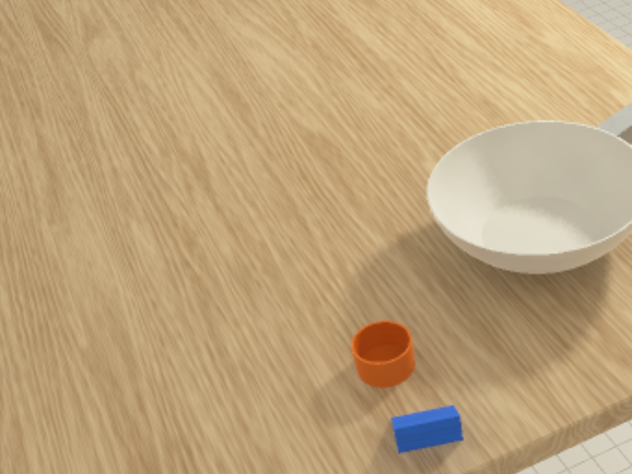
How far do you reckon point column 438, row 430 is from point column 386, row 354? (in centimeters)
12.0
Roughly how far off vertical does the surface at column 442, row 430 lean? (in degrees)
1
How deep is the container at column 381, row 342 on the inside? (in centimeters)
2.8
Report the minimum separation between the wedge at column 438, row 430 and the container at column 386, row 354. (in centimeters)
3.6
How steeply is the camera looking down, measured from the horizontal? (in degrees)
38
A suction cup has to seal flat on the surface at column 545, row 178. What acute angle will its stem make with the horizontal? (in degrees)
48
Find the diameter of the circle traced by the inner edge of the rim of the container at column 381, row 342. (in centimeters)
5.1
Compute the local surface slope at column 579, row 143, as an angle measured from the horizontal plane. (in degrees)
63
